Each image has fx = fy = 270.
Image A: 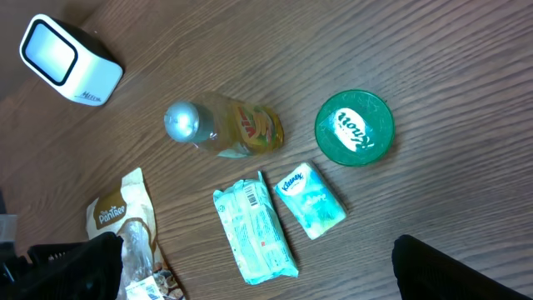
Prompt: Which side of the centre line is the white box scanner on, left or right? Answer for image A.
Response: left

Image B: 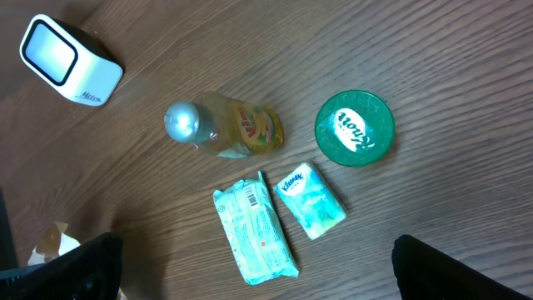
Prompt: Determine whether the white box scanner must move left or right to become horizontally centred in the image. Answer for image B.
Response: right

